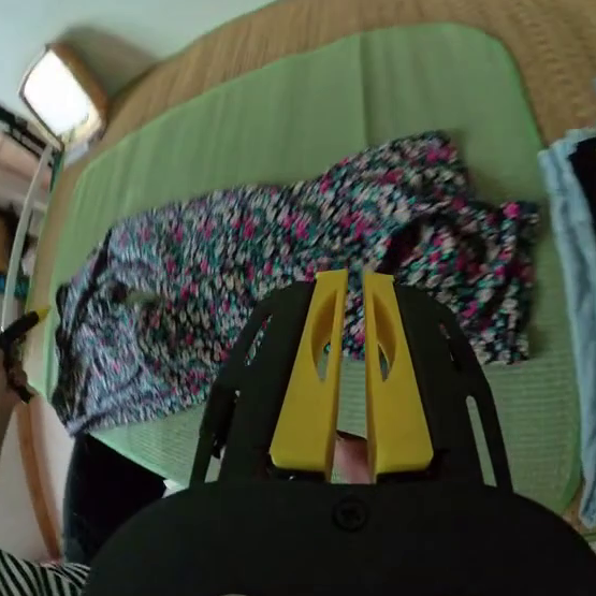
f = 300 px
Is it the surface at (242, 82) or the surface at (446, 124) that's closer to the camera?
That's the surface at (446, 124).
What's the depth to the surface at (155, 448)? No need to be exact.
It's about 0.38 metres away.
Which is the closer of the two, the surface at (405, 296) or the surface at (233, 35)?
The surface at (405, 296) is nearer the lens.
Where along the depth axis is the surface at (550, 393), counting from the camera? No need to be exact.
Somewhere near 0.18 metres.
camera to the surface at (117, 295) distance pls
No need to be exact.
It's 0.47 metres away.
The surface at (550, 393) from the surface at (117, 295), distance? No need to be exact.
About 0.59 metres.
